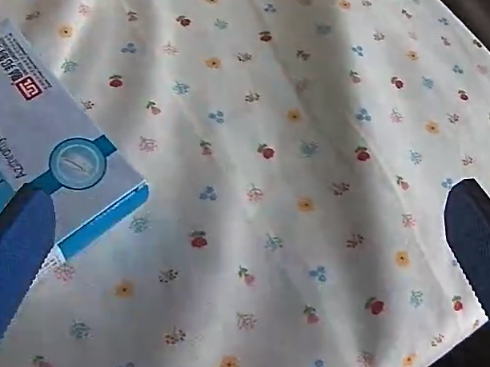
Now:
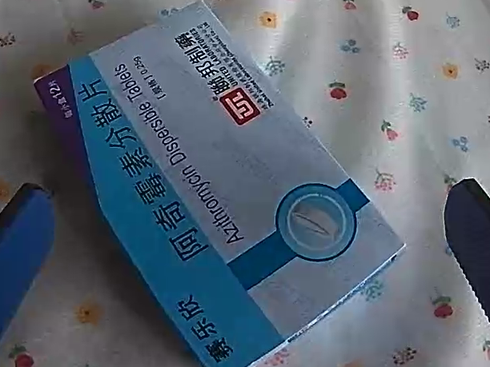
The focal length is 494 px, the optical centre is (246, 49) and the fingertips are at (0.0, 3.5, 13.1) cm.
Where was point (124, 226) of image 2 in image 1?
out of view
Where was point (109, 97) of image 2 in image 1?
out of view
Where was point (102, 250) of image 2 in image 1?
out of view
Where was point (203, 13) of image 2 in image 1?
[10, 27]
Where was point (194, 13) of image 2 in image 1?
[4, 27]
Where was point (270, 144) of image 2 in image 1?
[48, 112]
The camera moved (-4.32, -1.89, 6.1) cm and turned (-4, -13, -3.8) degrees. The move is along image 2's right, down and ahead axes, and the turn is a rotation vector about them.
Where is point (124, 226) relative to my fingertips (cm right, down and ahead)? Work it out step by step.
Same point in image 1: out of view, so can't triangulate
Estimated depth ≈ 12.0 cm
Right of the camera ≈ -3.2 cm
Down from the camera ≈ 4.6 cm
Offset = (right, down, depth) − fingertips = (-3.2, 4.6, 12.0) − (0.0, 3.5, 13.1) = (-3.2, 1.1, -1.1) cm
Would closing now pinch that exact spot? maybe
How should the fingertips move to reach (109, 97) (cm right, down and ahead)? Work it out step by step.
Same point in image 1: out of view, so can't triangulate
Estimated depth ≈ 14.2 cm
Right of the camera ≈ -4.1 cm
Down from the camera ≈ 1.4 cm
Offset = (right, down, depth) − fingertips = (-4.1, 1.4, 14.2) − (0.0, 3.5, 13.1) = (-4.1, -2.1, 1.1) cm
Would closing now pinch that exact spot? no
